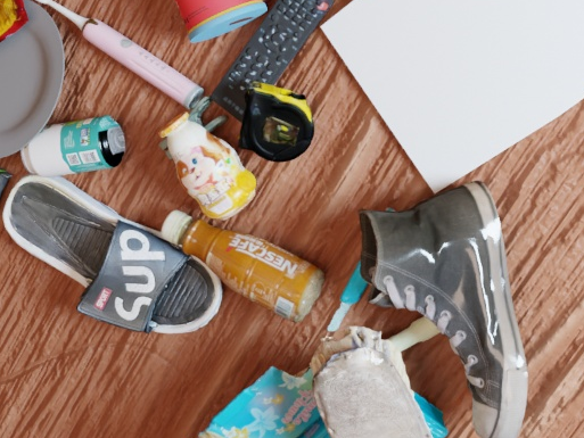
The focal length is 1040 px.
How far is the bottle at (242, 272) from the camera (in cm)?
103.2
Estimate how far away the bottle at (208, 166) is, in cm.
102.5
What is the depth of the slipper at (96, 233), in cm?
109.0
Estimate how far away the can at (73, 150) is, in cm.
109.4
